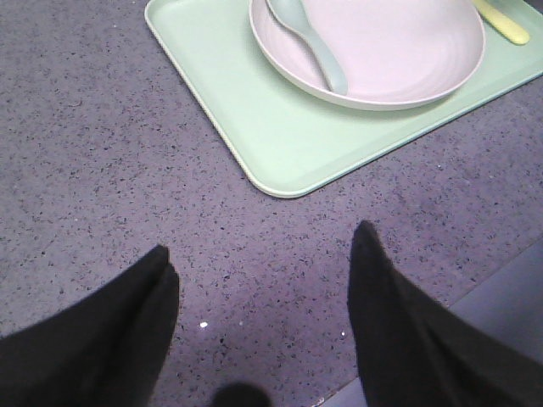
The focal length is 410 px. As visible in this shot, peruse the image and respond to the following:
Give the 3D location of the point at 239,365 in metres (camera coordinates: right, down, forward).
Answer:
(-0.021, 0.114, 0.264)

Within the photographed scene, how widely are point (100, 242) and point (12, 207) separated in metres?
0.074

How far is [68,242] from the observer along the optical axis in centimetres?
29.9

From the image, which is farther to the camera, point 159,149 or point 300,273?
point 159,149

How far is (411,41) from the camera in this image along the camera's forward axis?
431 millimetres

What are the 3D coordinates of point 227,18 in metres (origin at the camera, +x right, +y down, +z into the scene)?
(-0.046, -0.173, 0.434)

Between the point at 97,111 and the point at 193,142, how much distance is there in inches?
3.52

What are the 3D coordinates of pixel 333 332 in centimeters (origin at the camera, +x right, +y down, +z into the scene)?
(4.0, 9.8, 27.7)

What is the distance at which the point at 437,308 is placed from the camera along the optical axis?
0.083 meters

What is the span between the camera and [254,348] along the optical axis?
0.270 meters

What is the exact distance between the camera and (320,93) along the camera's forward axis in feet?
1.165

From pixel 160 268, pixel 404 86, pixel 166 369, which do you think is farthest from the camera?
pixel 404 86

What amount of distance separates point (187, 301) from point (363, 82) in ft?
0.831

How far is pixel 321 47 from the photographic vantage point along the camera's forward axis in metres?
0.394

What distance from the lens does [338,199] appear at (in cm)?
33.1

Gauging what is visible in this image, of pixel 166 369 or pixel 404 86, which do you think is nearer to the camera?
pixel 166 369

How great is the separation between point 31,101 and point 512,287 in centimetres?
41.2

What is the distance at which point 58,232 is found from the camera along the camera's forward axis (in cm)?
30.2

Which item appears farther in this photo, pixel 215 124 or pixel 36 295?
pixel 215 124

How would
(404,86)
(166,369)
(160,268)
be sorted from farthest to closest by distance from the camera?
(404,86), (166,369), (160,268)

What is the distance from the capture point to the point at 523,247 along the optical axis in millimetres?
319

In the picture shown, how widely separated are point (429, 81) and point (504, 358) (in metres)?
0.374

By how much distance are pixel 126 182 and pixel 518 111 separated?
357mm
